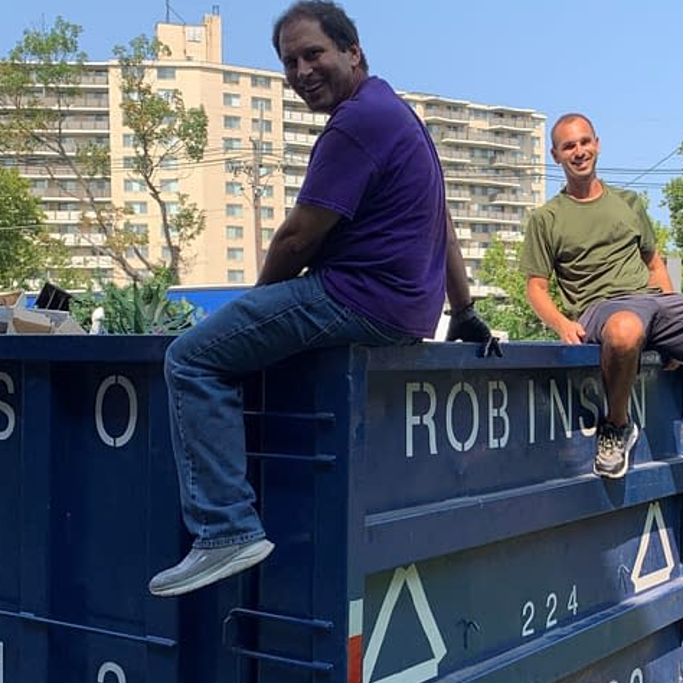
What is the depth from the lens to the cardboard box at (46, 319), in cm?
329.1
